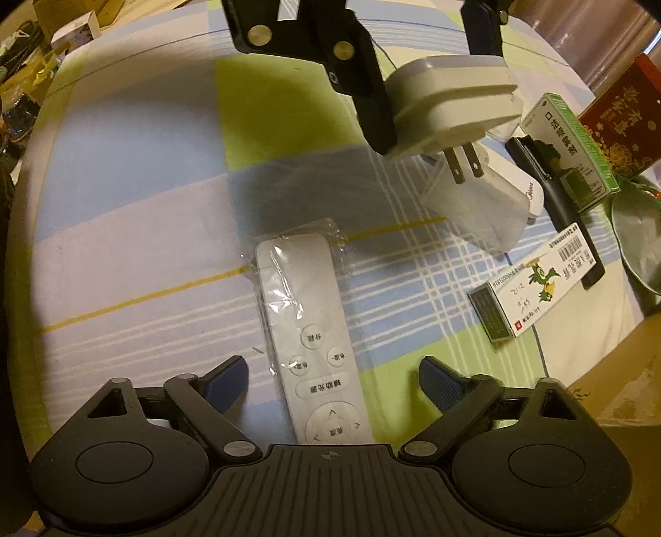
how far apart point [179, 245] and the white remote control at pixel [312, 351]
Give it in centimetres. Roughly is fine.
I'd say 10 cm.

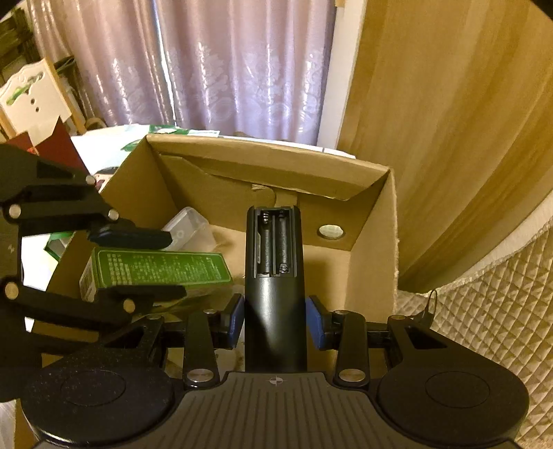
how far apart the black remote control at pixel [275, 276] and the box at pixel [373, 242]
Give it in centimetres. Roughly is fine.
I'd say 9 cm.

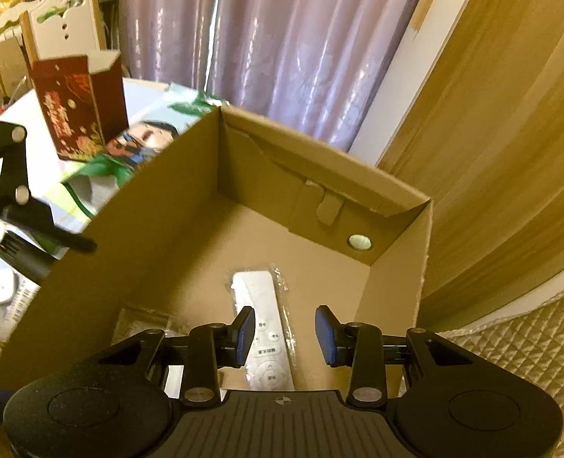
how far apart point [315, 26] and the printed bag at pixel [138, 143]
Give it in centimetres. Roughly is fine.
I'd say 103 cm.

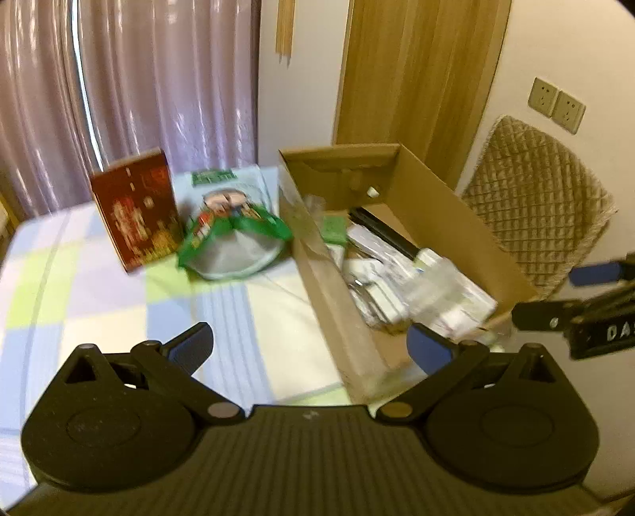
how far apart the open cardboard box at pixel [484, 238] and the quilted chair at pixel [532, 210]
Give it in centimetres. Roughly is fine.
I'd say 44 cm.

